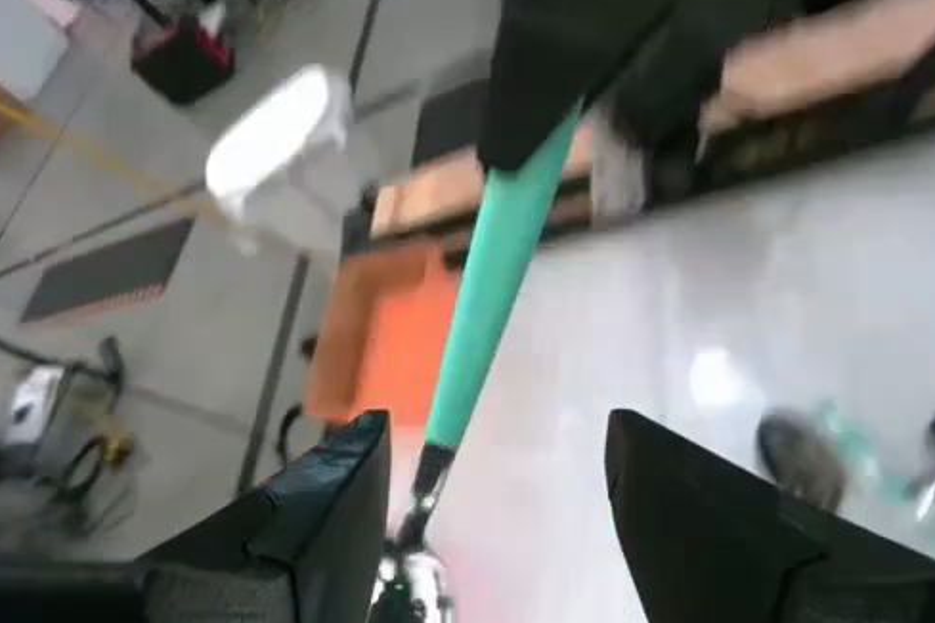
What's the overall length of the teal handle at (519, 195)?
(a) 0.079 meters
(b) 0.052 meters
a
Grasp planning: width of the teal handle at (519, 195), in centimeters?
1.5 centimeters
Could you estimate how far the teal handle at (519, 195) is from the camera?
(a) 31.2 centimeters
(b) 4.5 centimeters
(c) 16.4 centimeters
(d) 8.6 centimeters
c
